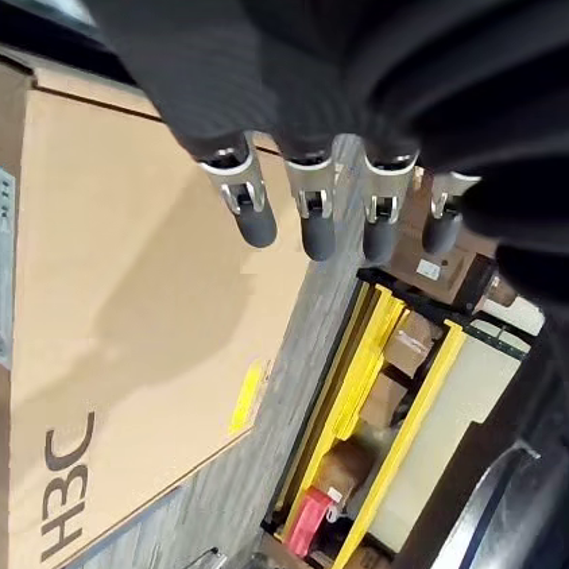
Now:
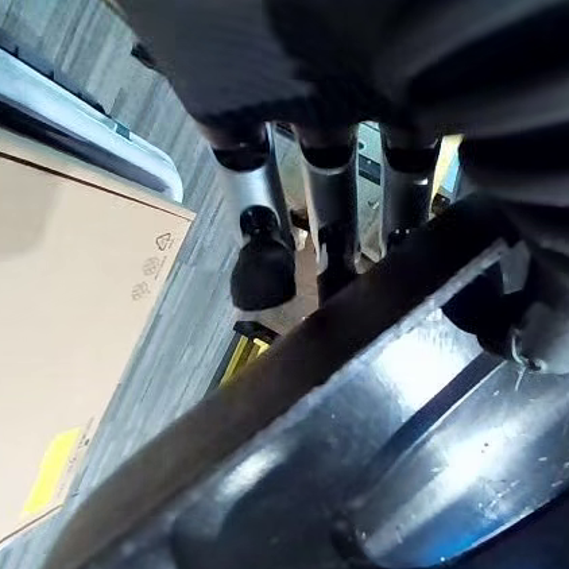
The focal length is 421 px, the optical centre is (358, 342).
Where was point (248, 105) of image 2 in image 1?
on the gripper
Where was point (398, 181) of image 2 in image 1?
moved
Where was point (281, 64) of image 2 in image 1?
on the gripper
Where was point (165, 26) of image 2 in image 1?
on the gripper
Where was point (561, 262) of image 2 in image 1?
on the gripper
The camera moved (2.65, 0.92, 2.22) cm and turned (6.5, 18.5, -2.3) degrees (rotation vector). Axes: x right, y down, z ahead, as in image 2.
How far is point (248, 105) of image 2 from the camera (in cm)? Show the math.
Match in image 1: it moves with the camera, so can't triangulate
Depth by eye ≈ 8.2 cm
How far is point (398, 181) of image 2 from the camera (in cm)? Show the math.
Match in image 1: it moved, so can't triangulate
Depth by eye ≈ 14.2 cm
